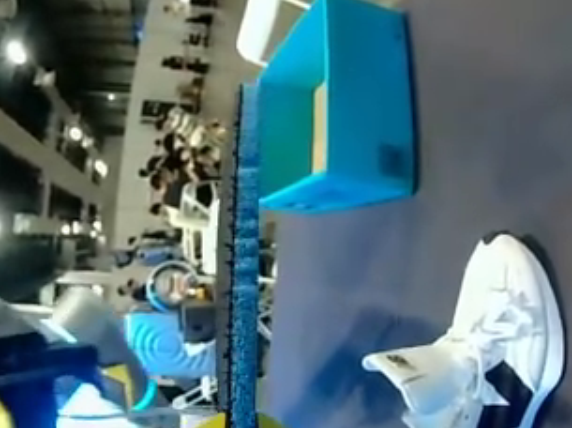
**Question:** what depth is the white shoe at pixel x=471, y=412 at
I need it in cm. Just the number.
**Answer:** 26.5

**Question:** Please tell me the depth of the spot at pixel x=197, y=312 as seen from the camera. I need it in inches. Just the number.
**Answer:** 110.7

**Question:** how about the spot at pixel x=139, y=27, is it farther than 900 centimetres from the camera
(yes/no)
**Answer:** no

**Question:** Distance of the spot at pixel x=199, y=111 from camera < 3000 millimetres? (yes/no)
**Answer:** no

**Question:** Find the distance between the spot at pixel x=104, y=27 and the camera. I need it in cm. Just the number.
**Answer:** 640.2

